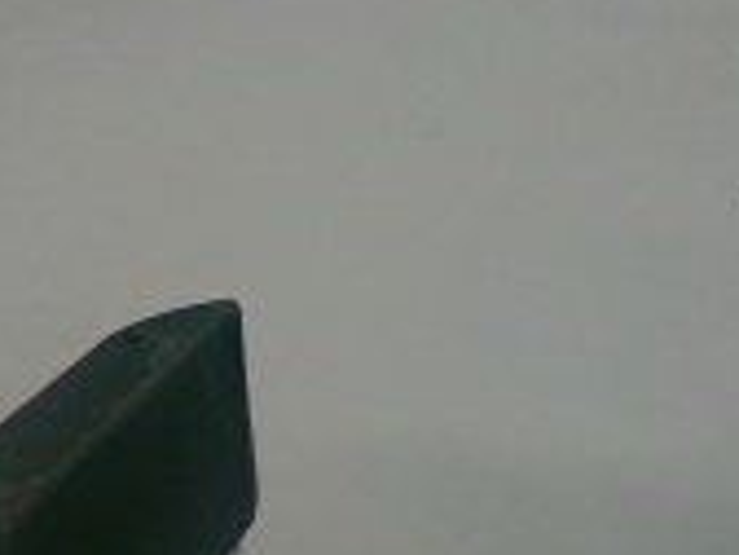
Under 40 centimeters from the camera, the spot at (x=490, y=178)? Reply YES or NO.
YES
Depth check: is the spot at (x=147, y=425) in front of the spot at (x=305, y=275) from the camera's point of view? Reply YES or NO.
YES
What's the camera depth reading for the spot at (x=318, y=248), in cm? No need to be exact. Number only.
25
What distance separates the spot at (x=618, y=2) from the camera, in cm? No need to be exact. Number only.
28
